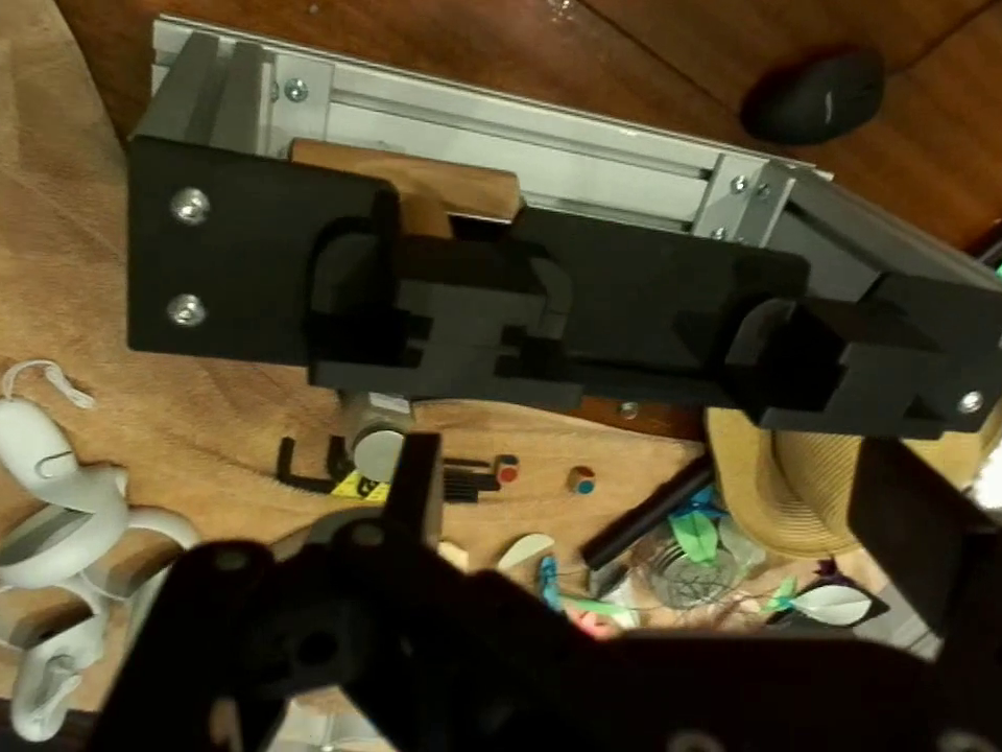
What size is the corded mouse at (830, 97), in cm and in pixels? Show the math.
Real size ≈ 10.6 cm
Edge pixels: (743, 124), (884, 81)
Size in the image = sqrt((884 - 743)^2 + (124 - 81)^2) = 147 px
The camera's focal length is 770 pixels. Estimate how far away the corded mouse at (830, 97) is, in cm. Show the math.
Depth = focal length * real size / size in the image = 770 * 10.6 / 147 = 55.5 cm
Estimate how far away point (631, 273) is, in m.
0.318
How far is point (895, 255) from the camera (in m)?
0.436
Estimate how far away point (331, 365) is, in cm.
26.3
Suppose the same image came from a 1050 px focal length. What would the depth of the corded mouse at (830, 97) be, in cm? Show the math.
Depth = focal length * real size / size in the image = 1050 * 10.6 / 147 = 75.7 cm
